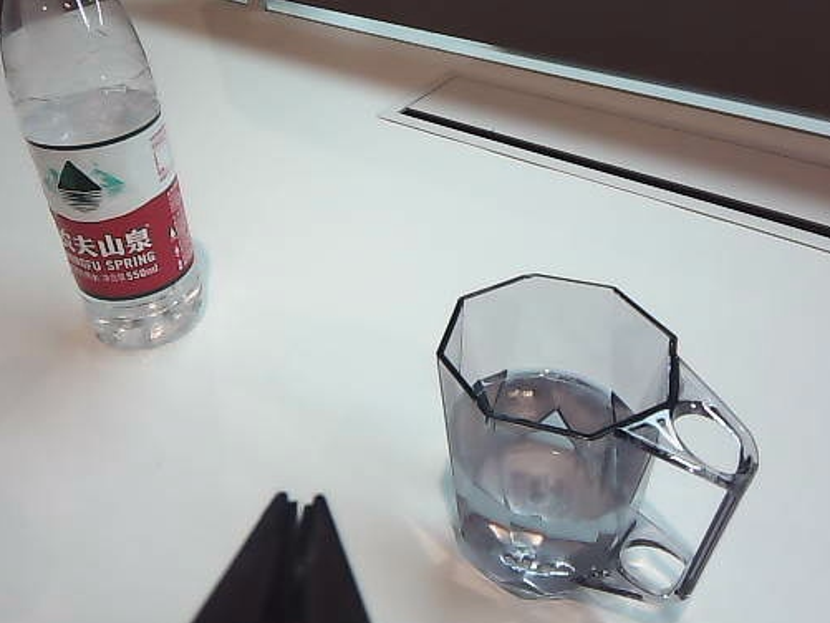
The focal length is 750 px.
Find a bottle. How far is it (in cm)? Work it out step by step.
Location: (75, 62)
Opposite edges: (27, 140), (157, 99)
Apparent size = sqrt((157 - 27)**2 + (140 - 99)**2) = 136 px
Real size ~ 6.1 cm
Depth = focal length * real size / apparent size = 750 * 6.1 / 136 = 33.6 cm
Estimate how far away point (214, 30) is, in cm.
85.7
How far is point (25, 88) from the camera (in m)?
0.34
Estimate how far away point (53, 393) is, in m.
0.40
